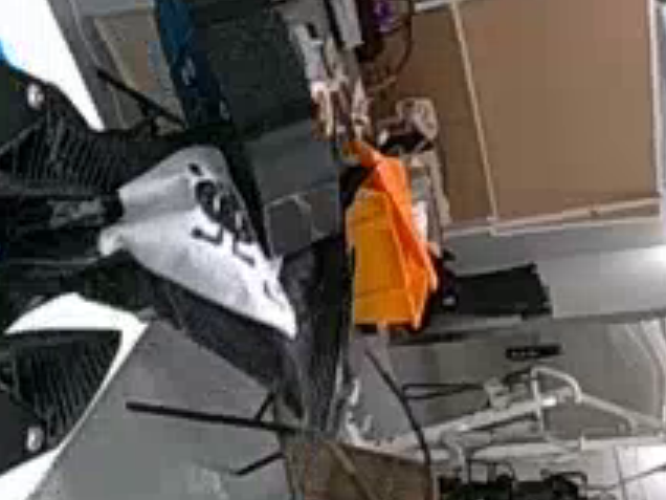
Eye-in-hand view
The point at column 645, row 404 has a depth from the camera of 16.0 ft.
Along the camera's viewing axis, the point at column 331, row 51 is 5.2 ft out.
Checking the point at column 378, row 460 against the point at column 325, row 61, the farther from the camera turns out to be the point at column 378, row 460.
